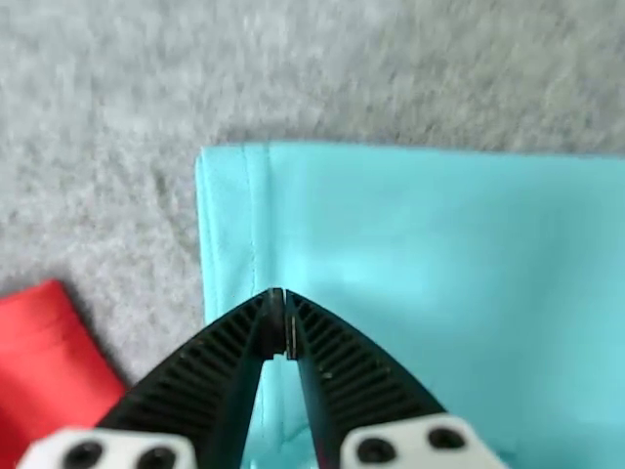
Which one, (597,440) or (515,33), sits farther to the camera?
(597,440)

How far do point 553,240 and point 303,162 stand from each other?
0.276ft

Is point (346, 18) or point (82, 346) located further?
point (82, 346)

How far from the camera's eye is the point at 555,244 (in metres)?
0.14

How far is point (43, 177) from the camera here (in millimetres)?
136

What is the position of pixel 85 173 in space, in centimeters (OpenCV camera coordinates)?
(-6.6, -1.7, 13.6)

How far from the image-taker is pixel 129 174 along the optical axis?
0.14 meters

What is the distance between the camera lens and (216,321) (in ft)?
0.36

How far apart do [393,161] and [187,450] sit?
9.6 cm

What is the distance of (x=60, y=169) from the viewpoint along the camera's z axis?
0.14 m

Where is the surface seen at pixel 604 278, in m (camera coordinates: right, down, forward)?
(0.101, 0.017, 0.148)

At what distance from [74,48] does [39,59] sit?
0.42 inches

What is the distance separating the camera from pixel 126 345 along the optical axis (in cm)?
15.4

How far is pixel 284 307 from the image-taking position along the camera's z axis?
120 mm

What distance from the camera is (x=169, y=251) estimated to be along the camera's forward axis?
0.14 meters

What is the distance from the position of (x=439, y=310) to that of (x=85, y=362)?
11.8 cm
